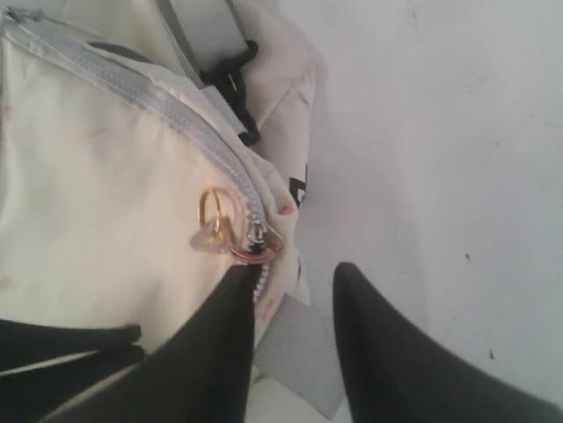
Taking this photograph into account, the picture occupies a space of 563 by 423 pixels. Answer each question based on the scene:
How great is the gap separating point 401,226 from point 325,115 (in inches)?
3.57

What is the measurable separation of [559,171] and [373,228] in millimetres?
109

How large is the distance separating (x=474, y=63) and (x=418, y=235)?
111 millimetres

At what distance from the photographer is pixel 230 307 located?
0.093 metres

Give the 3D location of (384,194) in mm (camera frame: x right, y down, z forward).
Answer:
(68, 1, 280)

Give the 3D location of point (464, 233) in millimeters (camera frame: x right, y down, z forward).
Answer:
(110, 25, 262)

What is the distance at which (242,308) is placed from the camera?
101 mm

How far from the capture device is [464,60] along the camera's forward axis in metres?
0.270

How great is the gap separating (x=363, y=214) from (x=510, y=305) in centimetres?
9.8

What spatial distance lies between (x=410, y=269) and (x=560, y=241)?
82 millimetres

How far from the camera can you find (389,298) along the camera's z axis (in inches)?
10.79

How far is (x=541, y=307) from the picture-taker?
24.4 centimetres

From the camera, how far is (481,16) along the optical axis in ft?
0.880

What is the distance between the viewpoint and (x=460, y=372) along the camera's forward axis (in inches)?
2.65

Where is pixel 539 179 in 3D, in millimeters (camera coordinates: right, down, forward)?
(148, -7, 250)

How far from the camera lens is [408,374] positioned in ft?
0.221

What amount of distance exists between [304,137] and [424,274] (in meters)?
0.116

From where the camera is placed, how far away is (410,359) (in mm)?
72
